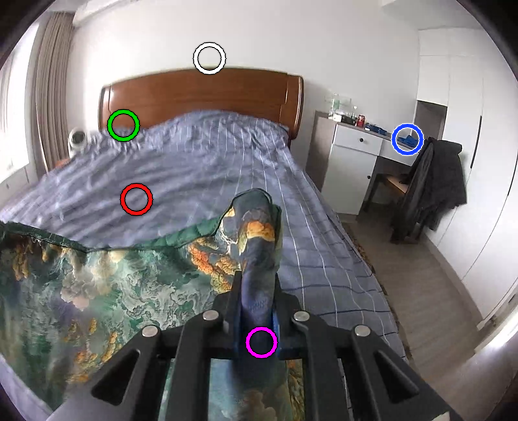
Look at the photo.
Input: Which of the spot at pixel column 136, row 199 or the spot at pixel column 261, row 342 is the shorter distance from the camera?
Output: the spot at pixel column 261, row 342
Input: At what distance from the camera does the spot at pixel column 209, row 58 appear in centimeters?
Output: 119 cm
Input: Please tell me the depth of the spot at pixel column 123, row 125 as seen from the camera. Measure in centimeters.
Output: 132 cm
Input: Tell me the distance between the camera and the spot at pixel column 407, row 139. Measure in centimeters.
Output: 145 cm
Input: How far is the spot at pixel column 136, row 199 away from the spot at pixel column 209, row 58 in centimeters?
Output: 145 cm
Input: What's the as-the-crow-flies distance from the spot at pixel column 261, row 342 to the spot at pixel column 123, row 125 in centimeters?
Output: 193 cm
